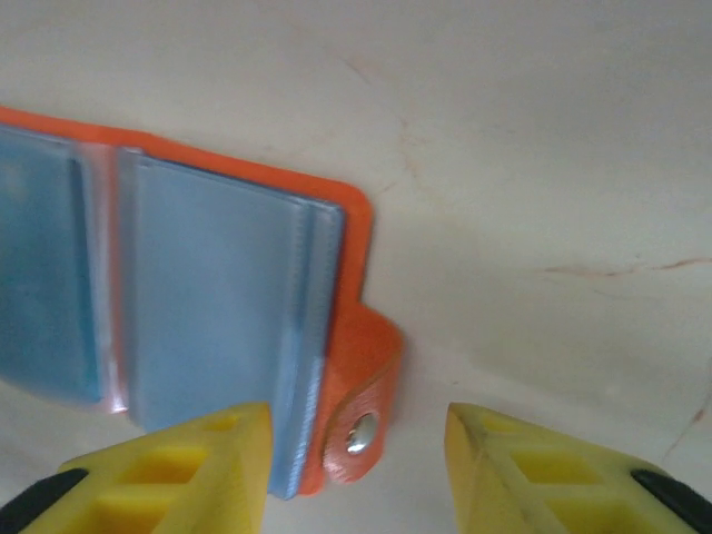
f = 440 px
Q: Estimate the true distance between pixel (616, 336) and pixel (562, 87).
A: Approximately 54 mm.
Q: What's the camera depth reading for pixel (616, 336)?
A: The depth is 94 mm.
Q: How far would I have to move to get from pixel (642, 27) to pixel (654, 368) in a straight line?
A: About 68 mm, straight-line.
